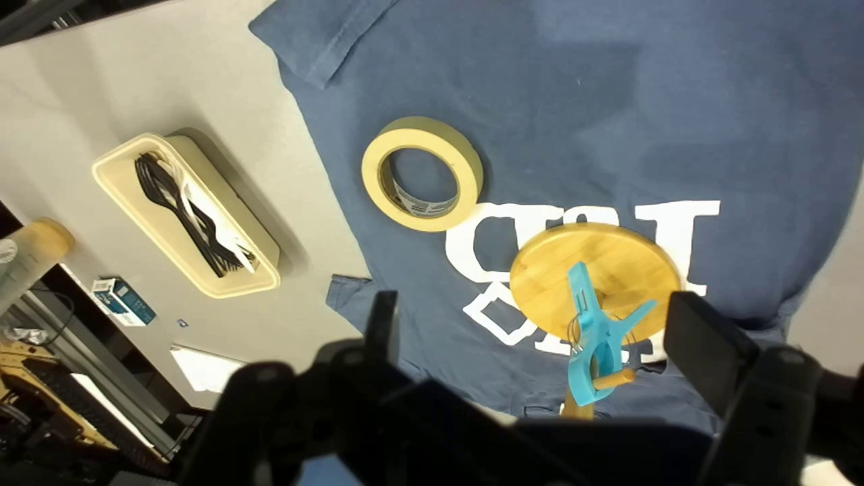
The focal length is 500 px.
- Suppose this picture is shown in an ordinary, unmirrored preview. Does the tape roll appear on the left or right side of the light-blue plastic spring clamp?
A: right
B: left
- B: left
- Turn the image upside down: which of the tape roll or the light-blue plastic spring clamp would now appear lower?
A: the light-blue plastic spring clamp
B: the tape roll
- B: the tape roll
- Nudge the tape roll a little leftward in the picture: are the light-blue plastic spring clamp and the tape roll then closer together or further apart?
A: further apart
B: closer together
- A: further apart
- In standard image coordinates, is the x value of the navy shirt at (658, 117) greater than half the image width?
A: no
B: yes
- B: yes
